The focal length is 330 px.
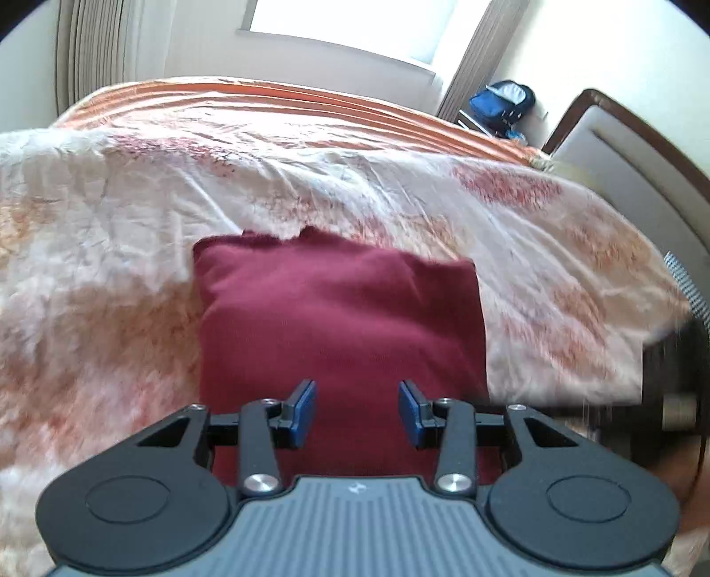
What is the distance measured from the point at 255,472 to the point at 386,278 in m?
0.225

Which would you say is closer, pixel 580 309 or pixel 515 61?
pixel 580 309

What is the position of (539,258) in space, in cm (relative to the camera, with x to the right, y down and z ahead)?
(29.5, -8.2, 47.5)

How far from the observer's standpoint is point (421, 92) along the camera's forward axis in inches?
85.01

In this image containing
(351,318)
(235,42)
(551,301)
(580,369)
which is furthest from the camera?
(235,42)

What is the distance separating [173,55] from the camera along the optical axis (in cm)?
136.8

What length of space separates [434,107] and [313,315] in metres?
2.506

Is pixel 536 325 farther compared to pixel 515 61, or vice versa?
pixel 515 61

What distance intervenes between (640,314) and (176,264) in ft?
2.563

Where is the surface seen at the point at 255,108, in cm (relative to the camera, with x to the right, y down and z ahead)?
(-29.5, -58.0, 79.5)

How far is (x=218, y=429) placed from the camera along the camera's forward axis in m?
0.093

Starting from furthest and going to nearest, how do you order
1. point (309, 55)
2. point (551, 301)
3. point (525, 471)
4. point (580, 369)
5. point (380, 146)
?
point (309, 55) → point (380, 146) → point (551, 301) → point (580, 369) → point (525, 471)

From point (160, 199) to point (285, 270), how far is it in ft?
0.565

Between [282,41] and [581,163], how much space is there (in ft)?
6.306

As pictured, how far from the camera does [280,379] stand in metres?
0.189

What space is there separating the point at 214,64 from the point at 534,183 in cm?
208.1

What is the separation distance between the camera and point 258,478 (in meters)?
0.061

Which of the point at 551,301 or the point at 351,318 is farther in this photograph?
the point at 551,301

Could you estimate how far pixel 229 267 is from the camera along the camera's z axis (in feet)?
0.811

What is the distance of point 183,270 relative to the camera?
0.840 feet

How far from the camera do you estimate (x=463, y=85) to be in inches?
77.58

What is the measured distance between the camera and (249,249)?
0.272m

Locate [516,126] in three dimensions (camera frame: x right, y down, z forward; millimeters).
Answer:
(1083, -1244, 1808)
